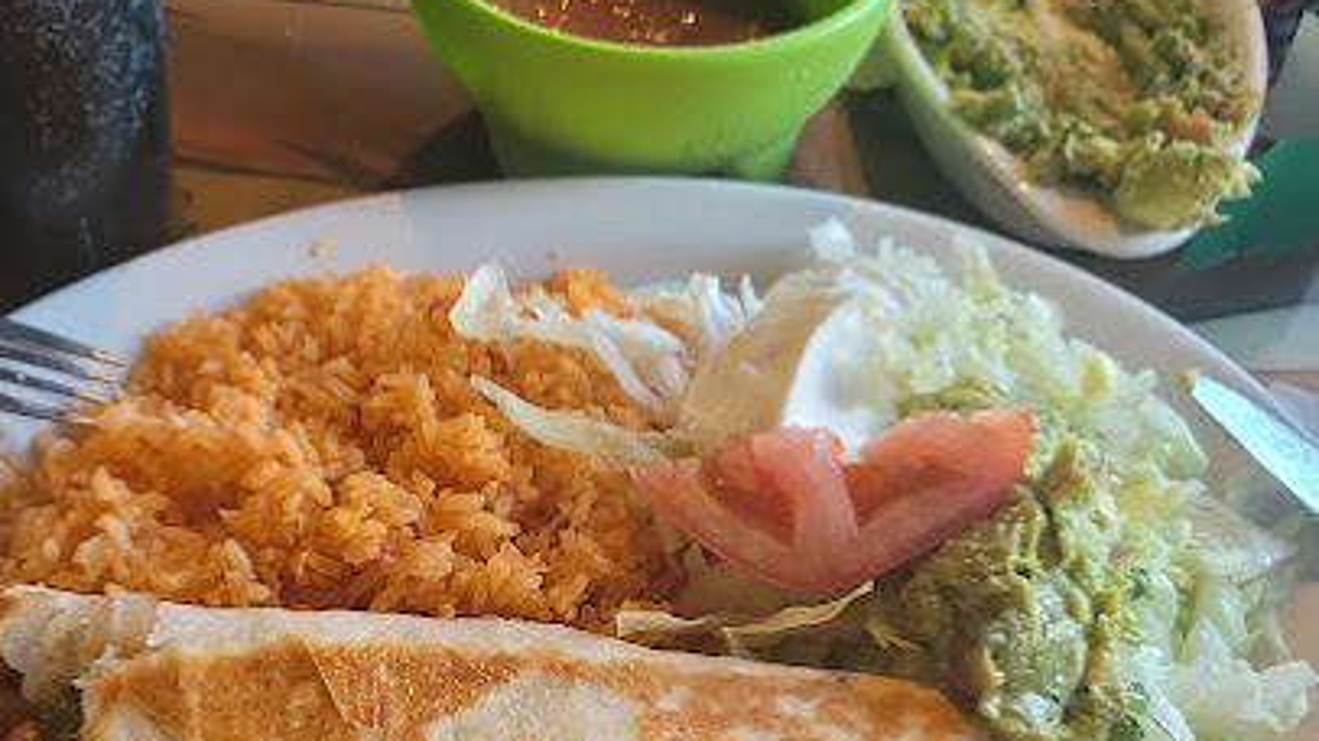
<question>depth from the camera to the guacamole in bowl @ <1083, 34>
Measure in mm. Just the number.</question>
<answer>560</answer>
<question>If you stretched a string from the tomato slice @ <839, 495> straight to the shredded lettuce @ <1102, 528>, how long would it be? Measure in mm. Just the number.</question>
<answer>52</answer>
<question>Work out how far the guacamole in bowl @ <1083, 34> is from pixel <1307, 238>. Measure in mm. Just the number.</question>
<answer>78</answer>
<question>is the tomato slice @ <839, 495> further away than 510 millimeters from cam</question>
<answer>No</answer>
